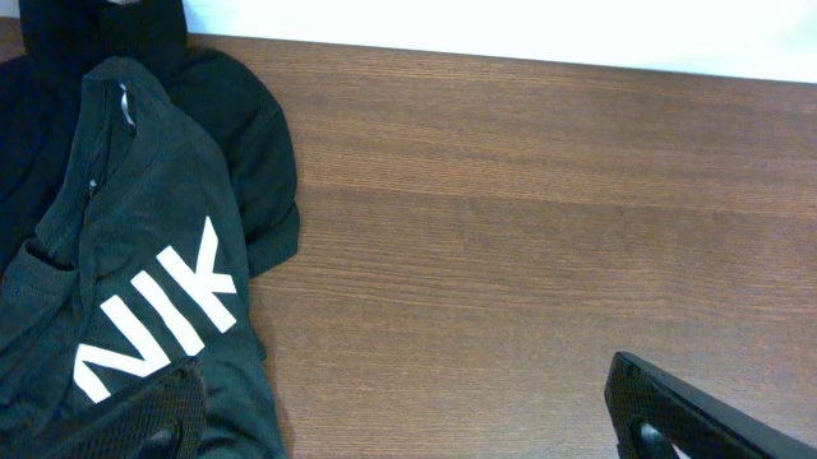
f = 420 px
Which way to the cloth seen at (125,291) from the tool tip, left or right?
(1) left
(2) right
(1) left
How far does the hand have to reach forward to get level with the cloth seen at (125,291)?
(1) 36.3 centimeters
(2) 107.7 centimeters
(3) 62.6 centimeters
(4) 21.1 centimeters
(4) 21.1 centimeters
